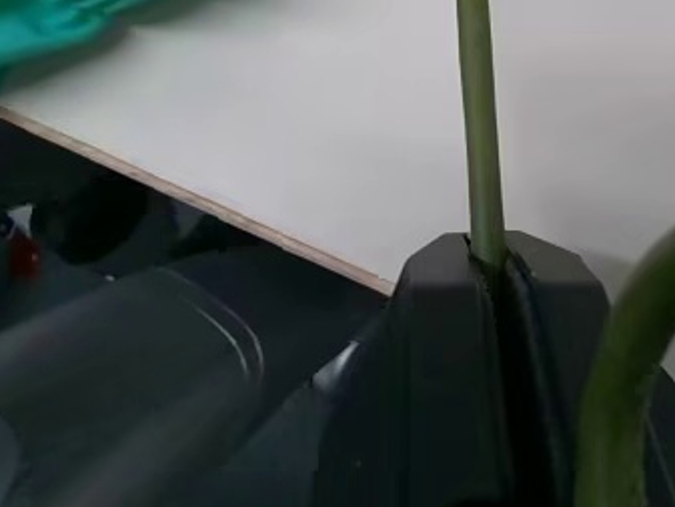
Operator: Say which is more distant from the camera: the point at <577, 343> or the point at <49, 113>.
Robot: the point at <49, 113>
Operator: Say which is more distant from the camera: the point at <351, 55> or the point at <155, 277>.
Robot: the point at <155, 277>
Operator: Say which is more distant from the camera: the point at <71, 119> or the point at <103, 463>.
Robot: the point at <103, 463>
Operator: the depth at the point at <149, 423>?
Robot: 0.325 meters
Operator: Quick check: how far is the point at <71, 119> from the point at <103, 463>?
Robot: 0.177 meters
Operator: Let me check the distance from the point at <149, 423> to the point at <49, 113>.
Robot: 0.183 meters
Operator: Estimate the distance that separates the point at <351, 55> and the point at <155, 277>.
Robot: 0.249 meters
